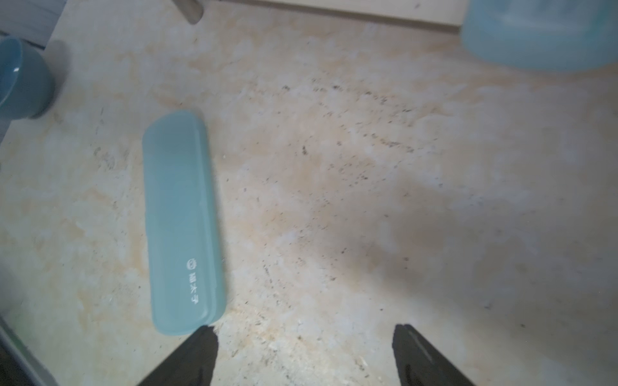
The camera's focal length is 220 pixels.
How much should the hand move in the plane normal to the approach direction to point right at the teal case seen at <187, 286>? 11.0cm to the left and 6.6cm down
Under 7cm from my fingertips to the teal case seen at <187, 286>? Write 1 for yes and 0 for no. 0
